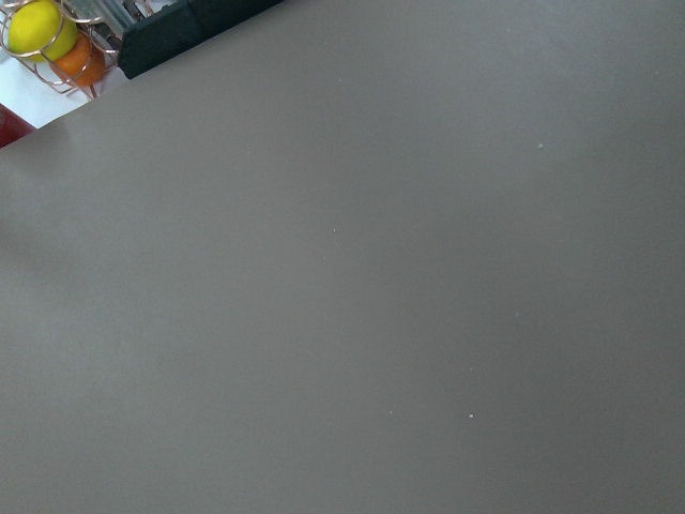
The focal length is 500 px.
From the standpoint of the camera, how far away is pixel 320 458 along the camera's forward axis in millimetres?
428

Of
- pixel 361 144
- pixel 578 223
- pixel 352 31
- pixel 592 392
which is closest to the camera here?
pixel 592 392

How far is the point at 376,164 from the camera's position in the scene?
0.495m

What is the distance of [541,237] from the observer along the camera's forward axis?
0.452 meters

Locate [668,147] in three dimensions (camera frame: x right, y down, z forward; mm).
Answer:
(299, -104, 456)

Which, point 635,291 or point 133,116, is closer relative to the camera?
point 635,291

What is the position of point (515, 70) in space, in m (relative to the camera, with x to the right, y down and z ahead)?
(0.173, -0.191, 0.500)

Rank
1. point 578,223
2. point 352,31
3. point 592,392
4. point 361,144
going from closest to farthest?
point 592,392 < point 578,223 < point 361,144 < point 352,31

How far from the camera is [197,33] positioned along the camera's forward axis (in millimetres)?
561

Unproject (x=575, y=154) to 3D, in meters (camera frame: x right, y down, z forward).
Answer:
(0.218, -0.099, 0.467)

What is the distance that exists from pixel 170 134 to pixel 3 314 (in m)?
0.255

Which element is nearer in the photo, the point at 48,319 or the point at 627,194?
the point at 627,194

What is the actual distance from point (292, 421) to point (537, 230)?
279 mm

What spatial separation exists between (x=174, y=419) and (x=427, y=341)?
0.241 meters

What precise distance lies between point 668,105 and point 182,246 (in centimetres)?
48.8

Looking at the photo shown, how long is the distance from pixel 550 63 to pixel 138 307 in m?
0.476

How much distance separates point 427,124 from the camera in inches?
19.63

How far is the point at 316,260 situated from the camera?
47.8cm

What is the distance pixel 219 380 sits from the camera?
1.509 ft

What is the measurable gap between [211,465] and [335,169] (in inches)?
11.79

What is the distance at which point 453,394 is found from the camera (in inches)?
16.76

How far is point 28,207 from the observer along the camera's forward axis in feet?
1.786

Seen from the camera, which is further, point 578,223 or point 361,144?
point 361,144
